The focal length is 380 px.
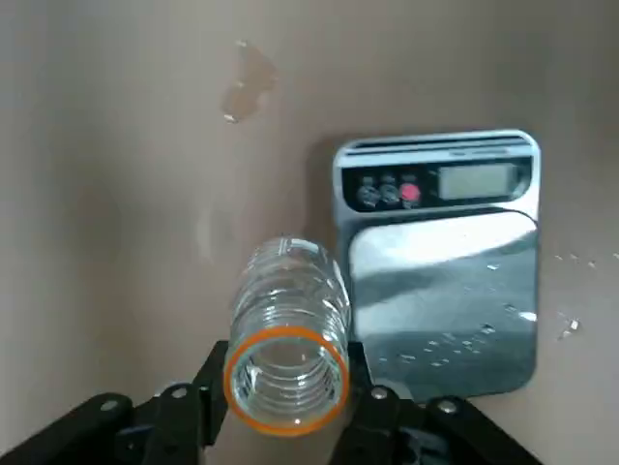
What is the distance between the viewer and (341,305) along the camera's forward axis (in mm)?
156

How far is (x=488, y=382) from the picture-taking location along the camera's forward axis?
0.923ft

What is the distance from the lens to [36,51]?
0.23m

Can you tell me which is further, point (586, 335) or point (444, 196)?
point (586, 335)

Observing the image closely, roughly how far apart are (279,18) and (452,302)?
225mm

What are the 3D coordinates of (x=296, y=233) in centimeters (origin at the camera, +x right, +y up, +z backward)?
(-1.1, 0.3, -27.0)

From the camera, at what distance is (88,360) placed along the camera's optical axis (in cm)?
26.9

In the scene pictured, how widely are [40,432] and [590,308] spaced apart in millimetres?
368

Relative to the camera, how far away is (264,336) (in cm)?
11.9

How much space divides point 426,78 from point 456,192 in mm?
82

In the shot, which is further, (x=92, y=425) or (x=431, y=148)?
(x=431, y=148)

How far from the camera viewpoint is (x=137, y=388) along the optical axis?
274 mm

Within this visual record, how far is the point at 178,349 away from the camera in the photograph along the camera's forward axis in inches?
10.68

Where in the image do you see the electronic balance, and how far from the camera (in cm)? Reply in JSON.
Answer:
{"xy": [440, 257], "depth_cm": 26.2}

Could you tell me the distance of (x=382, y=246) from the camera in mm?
257

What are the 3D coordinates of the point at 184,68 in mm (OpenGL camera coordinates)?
(-81, 109, -239)

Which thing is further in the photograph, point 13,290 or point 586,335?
point 586,335

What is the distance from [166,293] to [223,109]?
0.13 m
